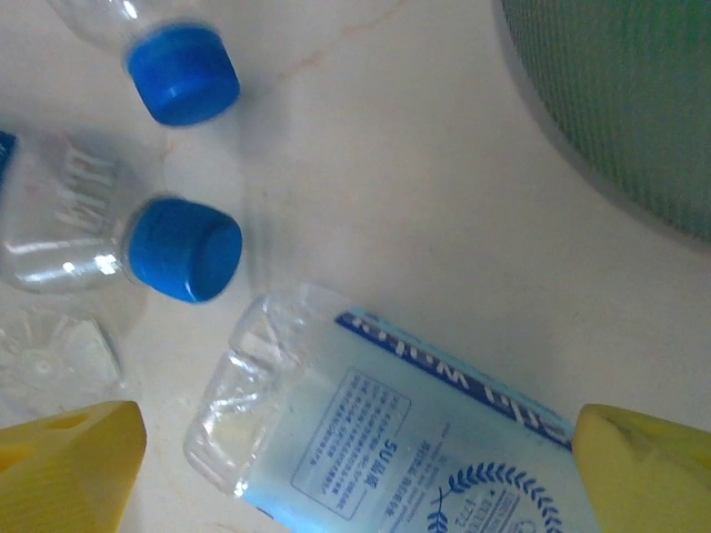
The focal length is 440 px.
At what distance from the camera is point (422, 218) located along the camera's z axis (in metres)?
0.15

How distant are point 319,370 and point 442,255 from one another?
0.07 metres

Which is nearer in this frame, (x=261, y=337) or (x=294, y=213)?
(x=261, y=337)

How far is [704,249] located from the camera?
0.13 m

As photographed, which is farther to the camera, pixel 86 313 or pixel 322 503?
pixel 86 313

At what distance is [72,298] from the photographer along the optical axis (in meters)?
0.18

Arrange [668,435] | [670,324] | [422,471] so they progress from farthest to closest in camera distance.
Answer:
[670,324] → [422,471] → [668,435]

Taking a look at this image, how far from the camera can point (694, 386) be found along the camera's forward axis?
0.449 ft

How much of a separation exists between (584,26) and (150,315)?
17.0 centimetres

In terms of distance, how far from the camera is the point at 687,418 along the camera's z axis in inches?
5.42

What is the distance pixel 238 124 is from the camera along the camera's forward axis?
0.16m

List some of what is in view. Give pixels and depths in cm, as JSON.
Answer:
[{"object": "flattened pale-blue-label bottle", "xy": [389, 445], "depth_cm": 10.0}]

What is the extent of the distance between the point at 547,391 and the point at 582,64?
0.10 m

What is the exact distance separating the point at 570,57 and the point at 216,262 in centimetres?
11.0

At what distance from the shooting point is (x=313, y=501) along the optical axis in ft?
0.34

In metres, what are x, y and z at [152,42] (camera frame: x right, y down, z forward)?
(-0.058, -0.064, 0.124)

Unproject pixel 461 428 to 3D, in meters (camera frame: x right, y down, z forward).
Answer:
(0.025, 0.037, 0.099)

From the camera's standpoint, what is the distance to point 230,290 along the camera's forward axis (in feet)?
0.54
